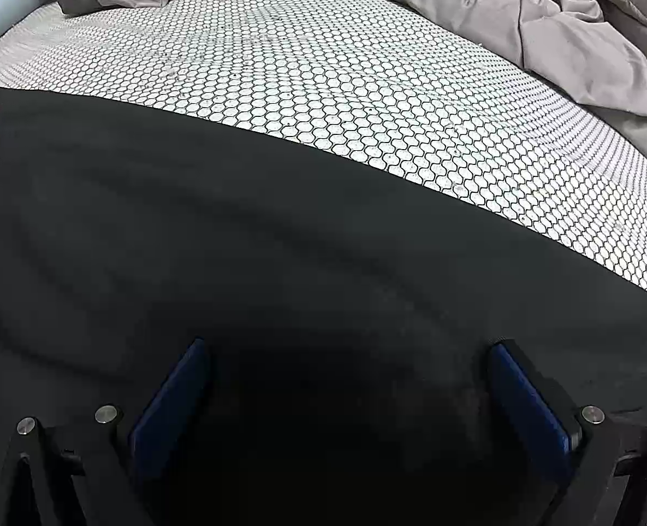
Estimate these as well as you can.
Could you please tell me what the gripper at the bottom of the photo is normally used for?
It is normally used for grasping and holding objects.
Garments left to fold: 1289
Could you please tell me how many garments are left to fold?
There are 1289 garments left to fold.
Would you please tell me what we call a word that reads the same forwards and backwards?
A palindrome
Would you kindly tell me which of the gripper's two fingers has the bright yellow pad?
Neither finger has a yellow pad, as the pads on both are dark blue.
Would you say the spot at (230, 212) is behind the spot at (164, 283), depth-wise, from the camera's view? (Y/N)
Y
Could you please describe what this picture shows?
A gripper with two dark blue pads is held over a large piece of black fabric, with a white cloth in a black honeycomb pattern and some grey fabric behind it.
